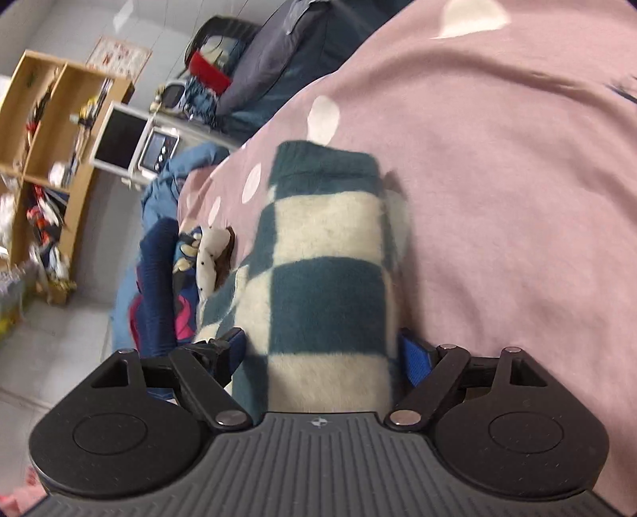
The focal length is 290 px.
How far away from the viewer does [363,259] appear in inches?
5.18

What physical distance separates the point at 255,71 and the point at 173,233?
91.1 centimetres

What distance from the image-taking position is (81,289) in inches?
56.70

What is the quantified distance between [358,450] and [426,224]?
0.126 metres

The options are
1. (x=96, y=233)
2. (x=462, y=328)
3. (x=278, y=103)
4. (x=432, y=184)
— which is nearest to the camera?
(x=462, y=328)

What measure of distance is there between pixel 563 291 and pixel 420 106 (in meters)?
0.156

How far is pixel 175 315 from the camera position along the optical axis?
0.385m

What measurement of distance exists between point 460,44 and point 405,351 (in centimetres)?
19.2

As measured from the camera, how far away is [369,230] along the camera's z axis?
139 mm

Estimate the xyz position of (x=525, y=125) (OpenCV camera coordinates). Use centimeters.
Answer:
(9.7, -6.4, 10.5)

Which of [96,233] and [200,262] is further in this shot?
[96,233]

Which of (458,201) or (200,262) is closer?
(458,201)

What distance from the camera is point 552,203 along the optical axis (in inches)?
3.61

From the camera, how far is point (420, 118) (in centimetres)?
17.6

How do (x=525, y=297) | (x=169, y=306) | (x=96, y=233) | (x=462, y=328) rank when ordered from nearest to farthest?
(x=525, y=297), (x=462, y=328), (x=169, y=306), (x=96, y=233)

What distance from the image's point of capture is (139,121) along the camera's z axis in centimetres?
122.5

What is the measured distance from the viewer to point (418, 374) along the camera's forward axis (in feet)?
0.314

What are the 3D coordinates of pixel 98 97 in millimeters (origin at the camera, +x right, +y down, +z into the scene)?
(-1258, -918, 1132)

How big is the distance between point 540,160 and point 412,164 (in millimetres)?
87

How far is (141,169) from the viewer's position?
1244mm

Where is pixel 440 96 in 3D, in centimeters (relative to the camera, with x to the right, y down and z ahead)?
(7.9, -10.7, 16.1)

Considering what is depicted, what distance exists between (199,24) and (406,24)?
239.5 cm

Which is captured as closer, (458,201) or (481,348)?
(481,348)
